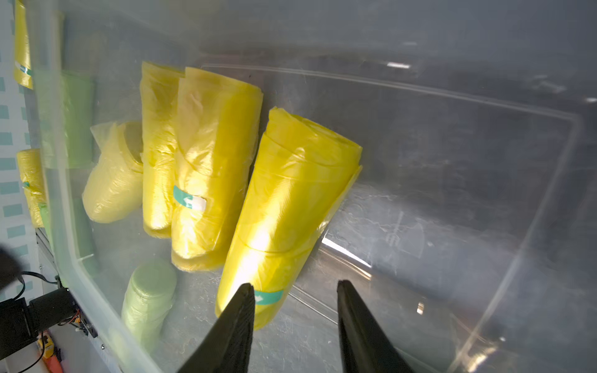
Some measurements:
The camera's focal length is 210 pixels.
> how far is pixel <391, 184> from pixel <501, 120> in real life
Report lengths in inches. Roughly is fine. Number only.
2
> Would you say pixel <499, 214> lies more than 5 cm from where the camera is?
Yes
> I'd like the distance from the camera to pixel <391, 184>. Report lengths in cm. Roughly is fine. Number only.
13
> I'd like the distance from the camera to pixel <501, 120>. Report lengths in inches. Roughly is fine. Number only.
4
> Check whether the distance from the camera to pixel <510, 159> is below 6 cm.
No
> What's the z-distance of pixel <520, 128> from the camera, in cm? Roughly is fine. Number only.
10
